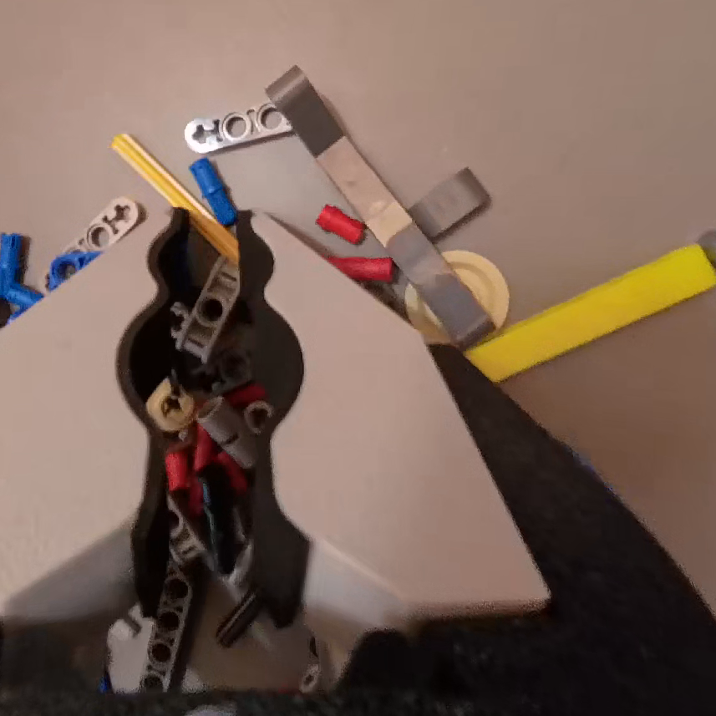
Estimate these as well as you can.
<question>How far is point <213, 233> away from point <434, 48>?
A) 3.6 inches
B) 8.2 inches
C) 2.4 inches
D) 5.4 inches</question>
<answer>C)</answer>
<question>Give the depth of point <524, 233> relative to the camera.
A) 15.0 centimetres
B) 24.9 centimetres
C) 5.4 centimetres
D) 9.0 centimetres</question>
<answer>A)</answer>
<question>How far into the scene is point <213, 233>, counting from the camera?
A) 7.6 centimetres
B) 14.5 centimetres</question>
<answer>B)</answer>
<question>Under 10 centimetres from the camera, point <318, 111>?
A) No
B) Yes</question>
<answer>A)</answer>
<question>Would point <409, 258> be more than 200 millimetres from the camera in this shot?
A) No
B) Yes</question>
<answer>A)</answer>
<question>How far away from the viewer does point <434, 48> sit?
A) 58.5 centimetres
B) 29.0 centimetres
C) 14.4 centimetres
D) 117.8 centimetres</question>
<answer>C)</answer>
